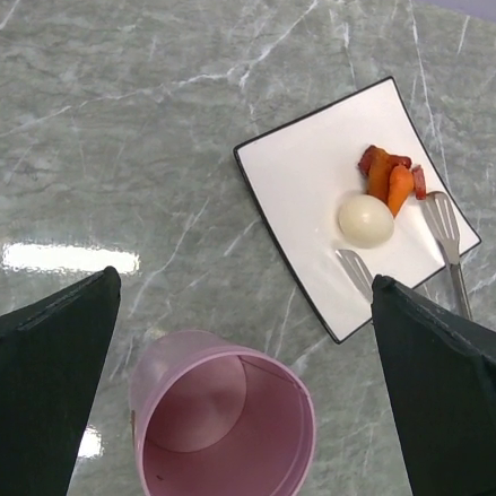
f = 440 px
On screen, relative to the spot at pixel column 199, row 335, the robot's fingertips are higher.
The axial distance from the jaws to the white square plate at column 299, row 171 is 10.0 in.
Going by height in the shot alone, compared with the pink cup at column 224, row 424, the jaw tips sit higher.
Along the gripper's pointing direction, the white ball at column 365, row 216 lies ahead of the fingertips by 8.2 in.
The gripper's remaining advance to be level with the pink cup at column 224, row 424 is 1.4 in.
